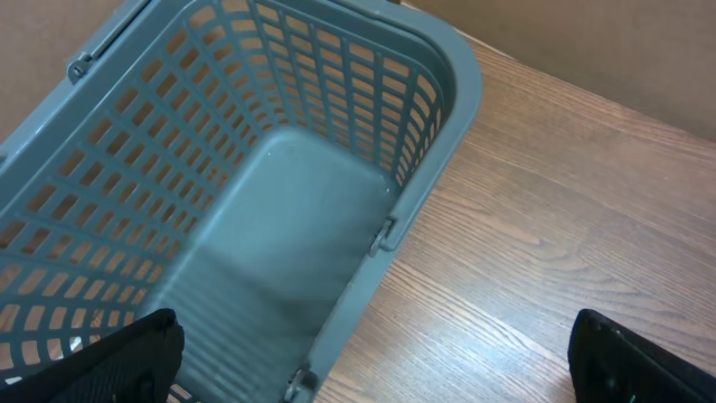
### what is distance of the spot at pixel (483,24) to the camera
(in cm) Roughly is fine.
59 centimetres

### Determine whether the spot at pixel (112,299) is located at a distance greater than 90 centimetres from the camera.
no

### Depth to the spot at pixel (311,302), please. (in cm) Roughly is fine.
46 centimetres

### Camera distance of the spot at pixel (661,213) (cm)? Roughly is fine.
49 centimetres

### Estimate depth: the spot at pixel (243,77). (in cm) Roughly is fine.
43 centimetres

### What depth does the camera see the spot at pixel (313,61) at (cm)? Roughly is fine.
37 centimetres

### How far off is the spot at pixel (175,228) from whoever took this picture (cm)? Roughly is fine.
46 centimetres

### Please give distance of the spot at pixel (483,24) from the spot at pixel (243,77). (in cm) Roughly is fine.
41 centimetres

